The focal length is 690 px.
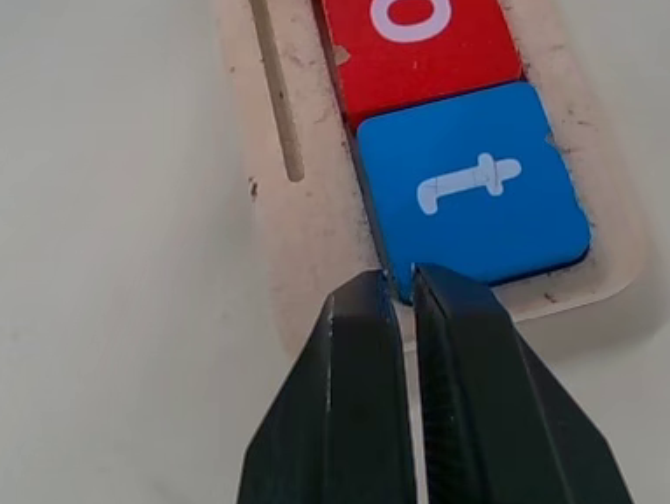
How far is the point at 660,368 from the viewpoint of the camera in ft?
0.372

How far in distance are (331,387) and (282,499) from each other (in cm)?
1.2

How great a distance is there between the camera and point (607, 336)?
11.6 centimetres

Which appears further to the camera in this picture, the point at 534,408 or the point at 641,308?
the point at 641,308

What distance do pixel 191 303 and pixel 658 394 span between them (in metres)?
0.083

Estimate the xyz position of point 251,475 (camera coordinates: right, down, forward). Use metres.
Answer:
(-0.008, 0.023, 0.071)

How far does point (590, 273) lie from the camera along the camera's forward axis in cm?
10.5

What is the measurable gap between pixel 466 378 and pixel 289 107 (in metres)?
0.070

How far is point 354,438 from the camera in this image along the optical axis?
0.063m

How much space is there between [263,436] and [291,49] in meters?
0.078

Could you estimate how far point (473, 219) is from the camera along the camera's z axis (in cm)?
10.5

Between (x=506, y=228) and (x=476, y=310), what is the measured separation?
0.099ft

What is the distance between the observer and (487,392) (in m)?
0.067

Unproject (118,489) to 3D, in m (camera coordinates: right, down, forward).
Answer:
(-0.037, 0.041, 0.121)

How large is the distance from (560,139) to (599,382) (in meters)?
0.041

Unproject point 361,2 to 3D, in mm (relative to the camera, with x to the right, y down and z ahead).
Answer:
(5, -44, 121)

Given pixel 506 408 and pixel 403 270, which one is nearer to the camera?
pixel 506 408

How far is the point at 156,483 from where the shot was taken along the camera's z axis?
0.395ft

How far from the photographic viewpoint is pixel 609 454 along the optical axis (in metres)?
0.068

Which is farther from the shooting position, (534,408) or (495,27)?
(495,27)

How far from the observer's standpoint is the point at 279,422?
0.238 feet
